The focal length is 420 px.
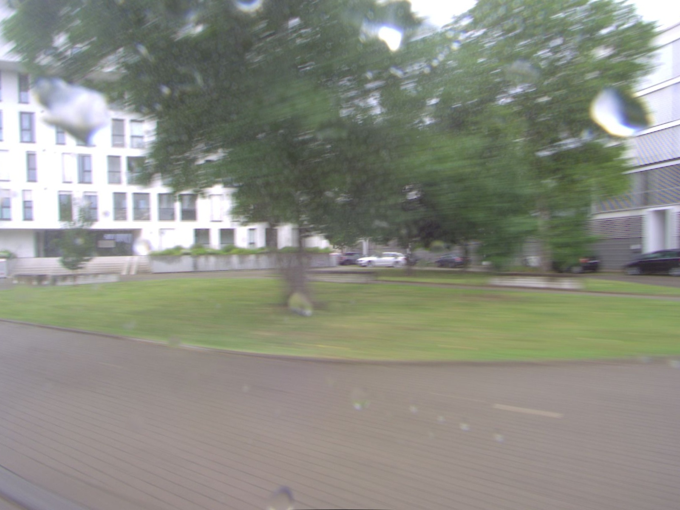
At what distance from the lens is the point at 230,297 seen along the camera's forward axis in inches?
504

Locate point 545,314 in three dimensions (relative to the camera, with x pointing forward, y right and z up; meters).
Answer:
(8.57, 4.24, -1.17)

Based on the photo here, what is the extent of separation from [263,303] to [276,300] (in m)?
0.64

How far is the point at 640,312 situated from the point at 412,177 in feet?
17.8

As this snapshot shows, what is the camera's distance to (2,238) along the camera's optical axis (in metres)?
33.8

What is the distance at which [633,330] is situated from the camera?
22.0ft

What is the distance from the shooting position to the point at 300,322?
8.01 meters

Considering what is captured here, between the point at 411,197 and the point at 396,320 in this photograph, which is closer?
the point at 396,320

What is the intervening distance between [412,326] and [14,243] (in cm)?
3873

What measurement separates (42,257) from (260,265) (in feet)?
53.7

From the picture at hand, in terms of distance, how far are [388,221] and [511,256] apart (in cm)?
348

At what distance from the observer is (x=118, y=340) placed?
6861mm

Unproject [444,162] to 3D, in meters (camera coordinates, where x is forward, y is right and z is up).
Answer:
(6.62, 1.65, 1.40)

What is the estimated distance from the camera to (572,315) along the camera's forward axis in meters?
8.41

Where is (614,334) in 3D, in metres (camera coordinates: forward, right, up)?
(6.43, 4.24, -1.18)

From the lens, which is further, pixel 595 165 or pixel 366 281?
pixel 595 165

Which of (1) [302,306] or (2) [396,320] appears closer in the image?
(2) [396,320]

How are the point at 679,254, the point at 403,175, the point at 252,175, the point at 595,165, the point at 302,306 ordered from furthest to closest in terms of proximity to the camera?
the point at 679,254 > the point at 595,165 > the point at 302,306 > the point at 403,175 > the point at 252,175

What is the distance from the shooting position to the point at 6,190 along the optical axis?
32412mm

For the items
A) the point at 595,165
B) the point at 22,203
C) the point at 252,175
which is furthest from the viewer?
the point at 22,203

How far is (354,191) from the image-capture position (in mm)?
9473

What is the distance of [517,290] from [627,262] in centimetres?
1606

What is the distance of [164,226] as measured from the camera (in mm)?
35810
